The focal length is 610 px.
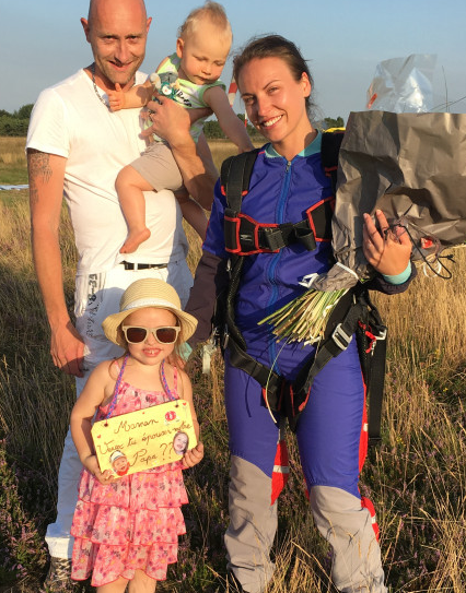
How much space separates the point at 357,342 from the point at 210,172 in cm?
128

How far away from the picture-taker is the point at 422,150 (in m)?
2.23

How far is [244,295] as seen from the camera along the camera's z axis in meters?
2.81

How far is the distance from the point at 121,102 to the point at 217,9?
101 cm

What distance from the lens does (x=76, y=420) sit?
2572mm

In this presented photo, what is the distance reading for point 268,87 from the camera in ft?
8.66

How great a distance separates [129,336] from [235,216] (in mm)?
712

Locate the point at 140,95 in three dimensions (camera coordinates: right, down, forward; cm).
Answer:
(-47, -102, 321)

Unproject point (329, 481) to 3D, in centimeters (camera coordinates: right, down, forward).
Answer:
(44, 83, 271)

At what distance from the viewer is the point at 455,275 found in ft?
25.5

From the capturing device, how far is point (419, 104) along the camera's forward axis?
2404 mm

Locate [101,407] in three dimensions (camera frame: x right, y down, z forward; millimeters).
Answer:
(-576, 487, 2607)

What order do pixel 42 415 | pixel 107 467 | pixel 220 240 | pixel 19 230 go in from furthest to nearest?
pixel 19 230
pixel 42 415
pixel 220 240
pixel 107 467

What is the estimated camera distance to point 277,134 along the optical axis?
8.85 ft

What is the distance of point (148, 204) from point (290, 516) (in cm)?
200

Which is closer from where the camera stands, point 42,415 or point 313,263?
point 313,263

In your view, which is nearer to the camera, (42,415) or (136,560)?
(136,560)

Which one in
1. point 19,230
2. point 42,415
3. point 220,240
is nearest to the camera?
point 220,240

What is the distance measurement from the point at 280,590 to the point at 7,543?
5.60 feet

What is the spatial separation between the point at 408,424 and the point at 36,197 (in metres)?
2.96

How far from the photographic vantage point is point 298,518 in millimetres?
3510

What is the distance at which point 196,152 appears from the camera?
322 cm

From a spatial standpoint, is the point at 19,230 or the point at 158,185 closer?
the point at 158,185
